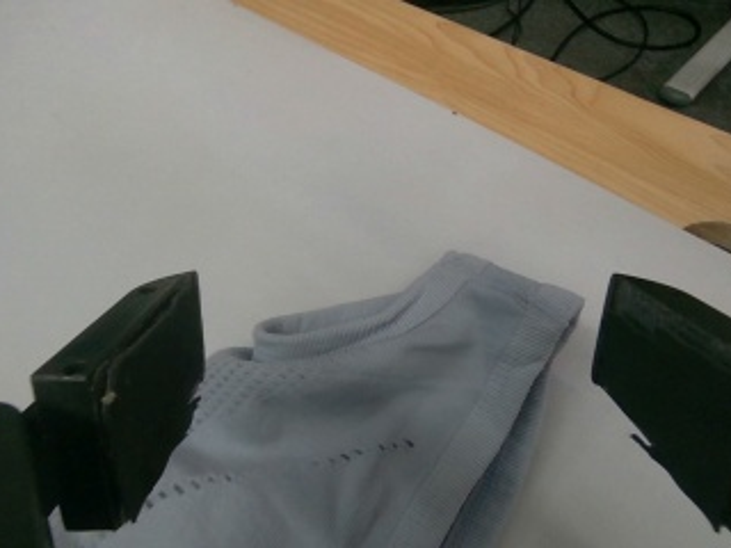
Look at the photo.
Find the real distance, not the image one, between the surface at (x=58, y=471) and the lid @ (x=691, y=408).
No lid in view, so I can't say.
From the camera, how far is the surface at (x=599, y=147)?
Roughly 0.290 m
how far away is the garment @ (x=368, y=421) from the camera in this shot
Roughly 0.170 m
